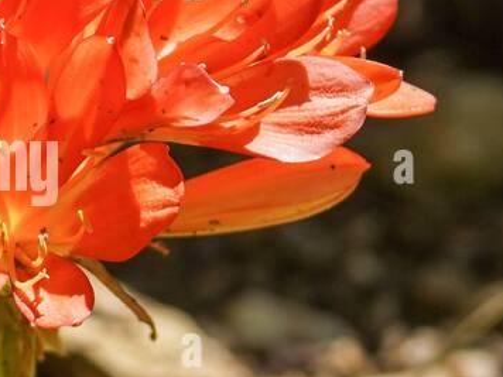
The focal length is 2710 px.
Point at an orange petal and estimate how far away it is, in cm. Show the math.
Pixel: (264, 194)
Edges: (168, 229), (365, 170)
Apparent size = √((365 - 168)² + (229 - 170)²) = 206 px
Actual size ≈ 4.6 cm
Distance from the camera = focal length · actual size / apparent size = 2710 · 4.6 / 206 = 60.5 cm
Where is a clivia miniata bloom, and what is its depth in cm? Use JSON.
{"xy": [27, 19], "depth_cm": 55.8}
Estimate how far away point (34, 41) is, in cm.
56.0
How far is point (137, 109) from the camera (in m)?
0.560
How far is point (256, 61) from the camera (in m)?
0.577
